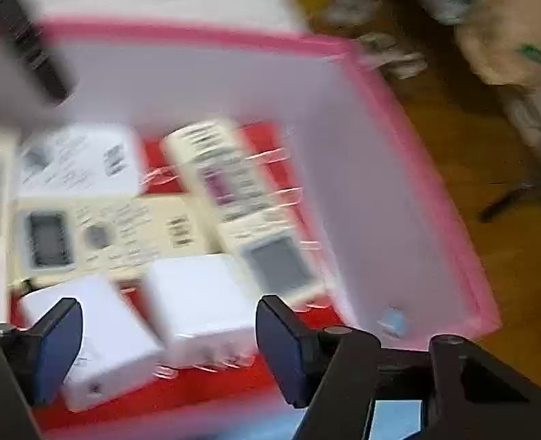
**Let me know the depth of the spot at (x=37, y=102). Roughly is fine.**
28 centimetres.

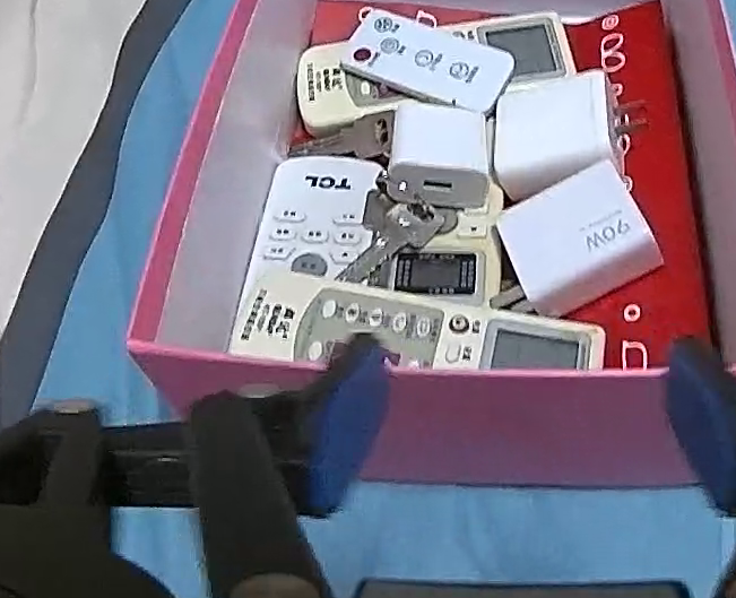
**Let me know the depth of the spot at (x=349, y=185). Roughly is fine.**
39 centimetres.

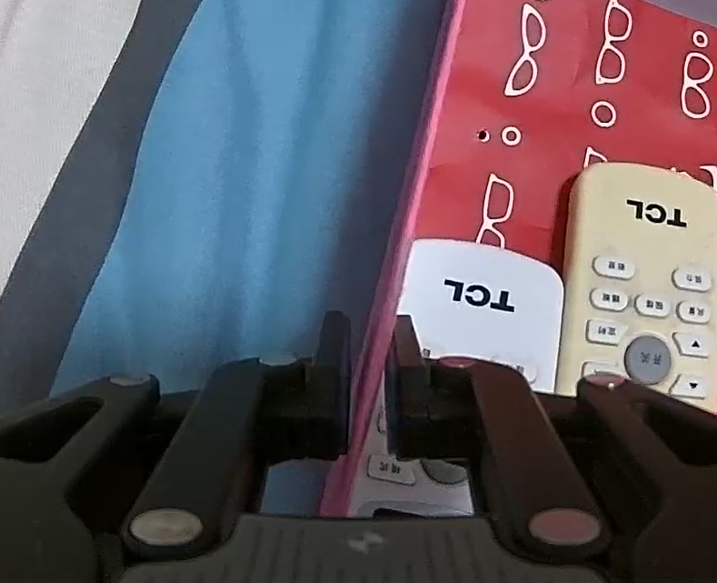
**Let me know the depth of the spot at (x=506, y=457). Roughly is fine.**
8 centimetres.

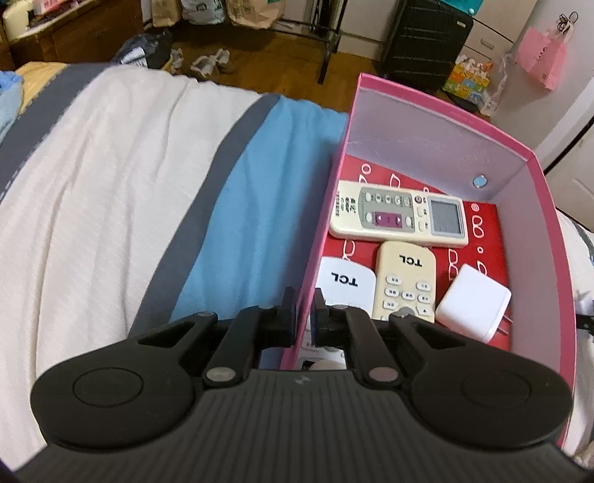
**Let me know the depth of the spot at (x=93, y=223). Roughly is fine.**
21 centimetres.

